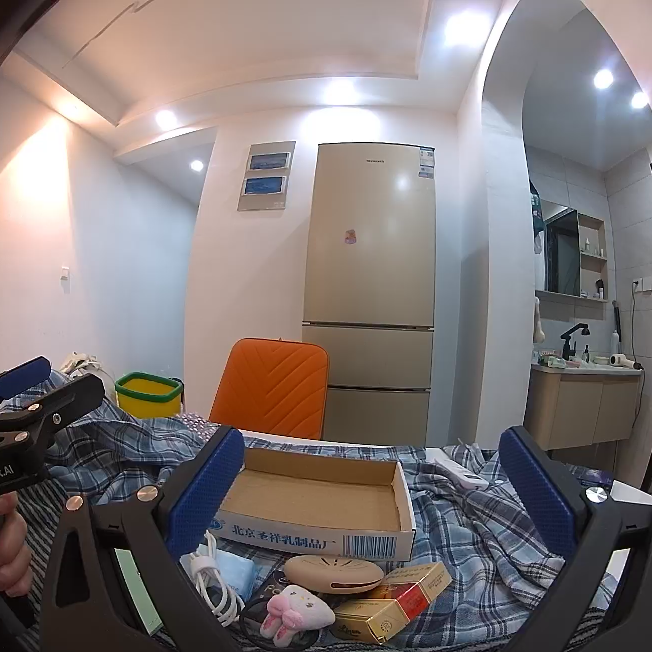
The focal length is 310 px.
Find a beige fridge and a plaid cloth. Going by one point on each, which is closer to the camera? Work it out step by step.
Beige fridge: pixel (370, 268), depth ~ 119.7 cm
Plaid cloth: pixel (496, 519), depth ~ 29.1 cm
Depths: 29.1 < 119.7
Closer: plaid cloth
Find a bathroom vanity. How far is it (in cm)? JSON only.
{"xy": [574, 406], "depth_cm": 126.4}
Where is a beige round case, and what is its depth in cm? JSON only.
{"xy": [317, 574], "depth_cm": 17.7}
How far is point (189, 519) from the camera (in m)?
0.061
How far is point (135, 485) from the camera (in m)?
0.277
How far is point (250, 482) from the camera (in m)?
0.377
